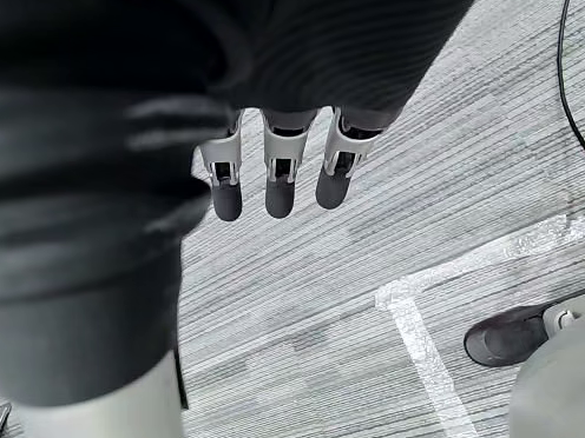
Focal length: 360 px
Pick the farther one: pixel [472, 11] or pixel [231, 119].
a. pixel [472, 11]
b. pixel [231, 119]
a
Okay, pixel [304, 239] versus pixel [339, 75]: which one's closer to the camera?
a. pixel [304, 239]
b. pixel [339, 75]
b
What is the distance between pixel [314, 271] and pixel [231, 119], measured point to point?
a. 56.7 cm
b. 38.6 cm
a
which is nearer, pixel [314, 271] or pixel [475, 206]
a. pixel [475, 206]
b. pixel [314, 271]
a
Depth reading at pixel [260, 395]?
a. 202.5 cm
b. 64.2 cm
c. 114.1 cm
b
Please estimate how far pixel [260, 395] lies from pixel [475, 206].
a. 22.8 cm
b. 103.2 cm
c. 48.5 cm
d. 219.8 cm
c
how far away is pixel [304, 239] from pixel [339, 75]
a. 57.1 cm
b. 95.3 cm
a
